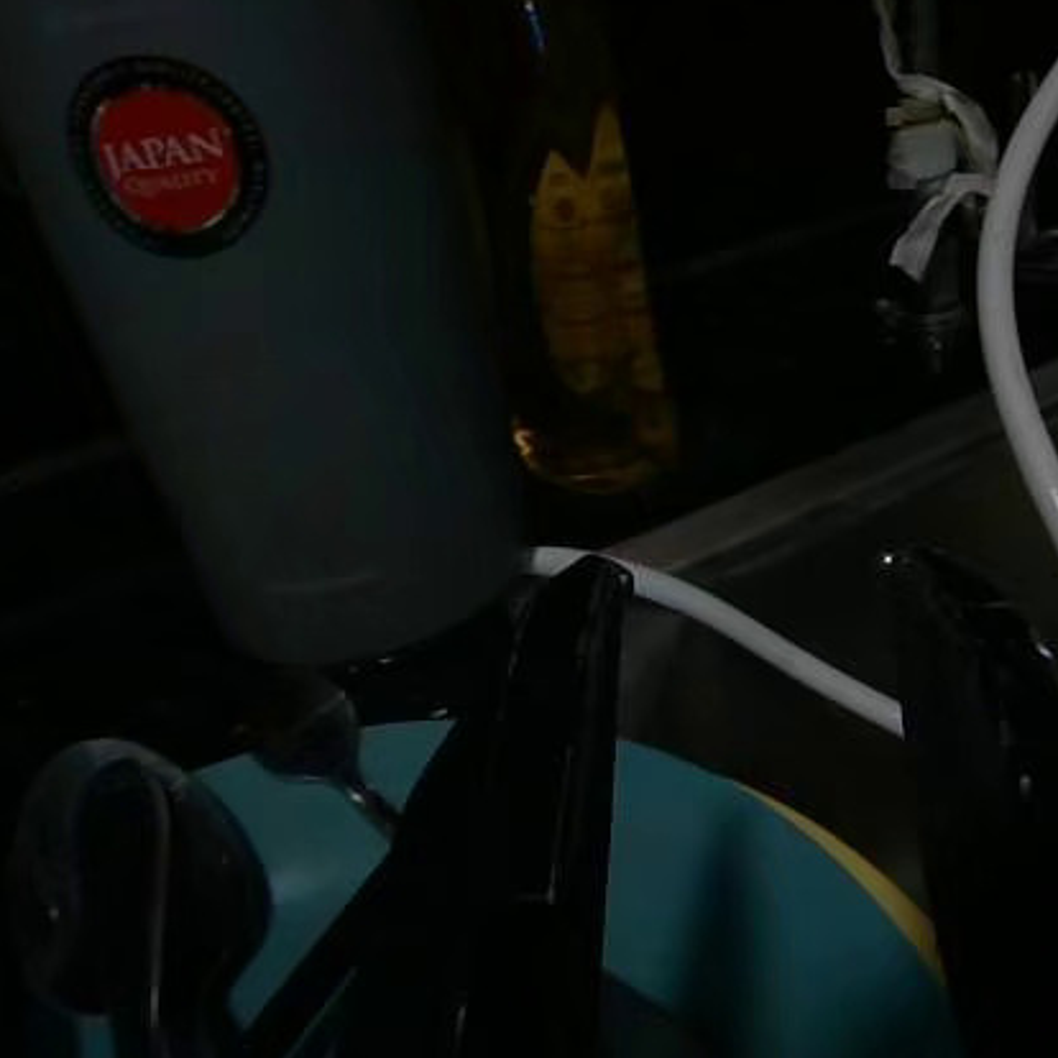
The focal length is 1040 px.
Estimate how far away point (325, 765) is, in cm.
23.8
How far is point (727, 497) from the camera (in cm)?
43.2
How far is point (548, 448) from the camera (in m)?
0.43
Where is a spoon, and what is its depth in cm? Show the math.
Pixel: (108, 888)
Edge pixels: (103, 1016), (175, 766)
Size in pixels = √((175 - 103)² + (1016 - 766)²) = 260 px
True size ≈ 5.4 cm
Distance = focal length · true size / size in pixels = 1040 · 5.4 / 260 = 21.6 cm
